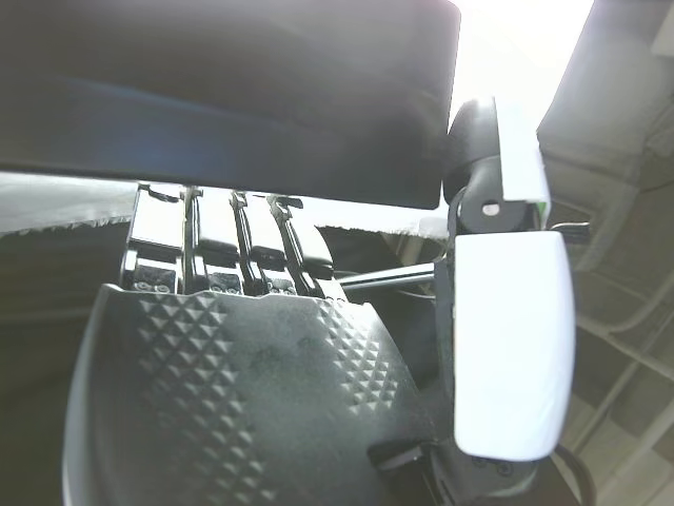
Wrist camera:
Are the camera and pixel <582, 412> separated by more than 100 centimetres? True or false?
True
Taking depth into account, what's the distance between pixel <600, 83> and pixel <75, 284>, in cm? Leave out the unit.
230.5
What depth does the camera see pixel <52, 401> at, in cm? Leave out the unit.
46.5
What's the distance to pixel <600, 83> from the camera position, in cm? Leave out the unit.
172.5
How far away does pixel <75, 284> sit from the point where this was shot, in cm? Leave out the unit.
54.2
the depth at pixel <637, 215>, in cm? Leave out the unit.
195.6
